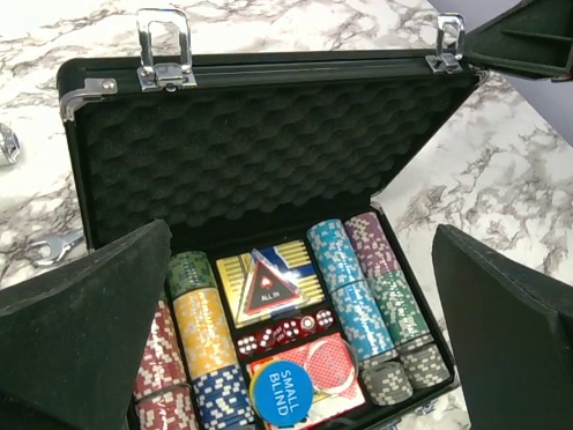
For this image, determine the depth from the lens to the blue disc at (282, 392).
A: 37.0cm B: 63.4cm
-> A: 37.0cm
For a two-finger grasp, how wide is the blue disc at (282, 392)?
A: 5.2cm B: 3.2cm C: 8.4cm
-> A: 5.2cm
